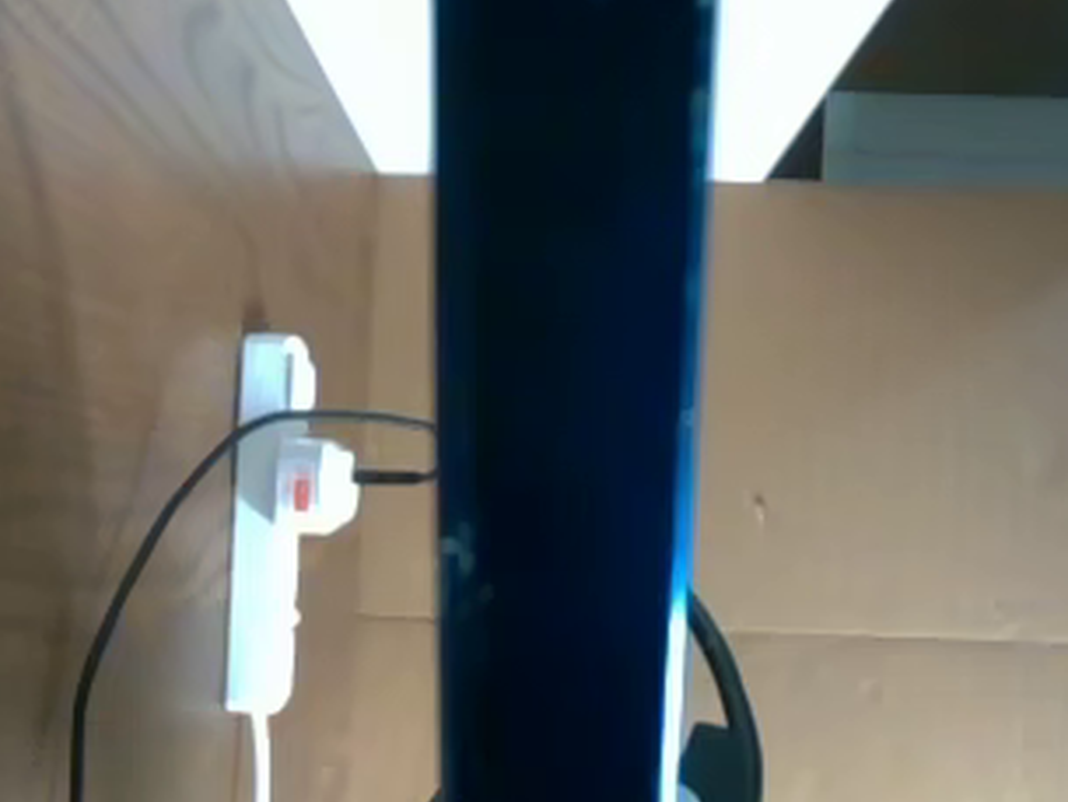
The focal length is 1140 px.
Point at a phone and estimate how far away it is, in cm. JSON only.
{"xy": [576, 341], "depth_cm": 5.2}
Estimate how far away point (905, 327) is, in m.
1.007
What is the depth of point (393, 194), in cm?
106.5
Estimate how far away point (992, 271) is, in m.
1.004
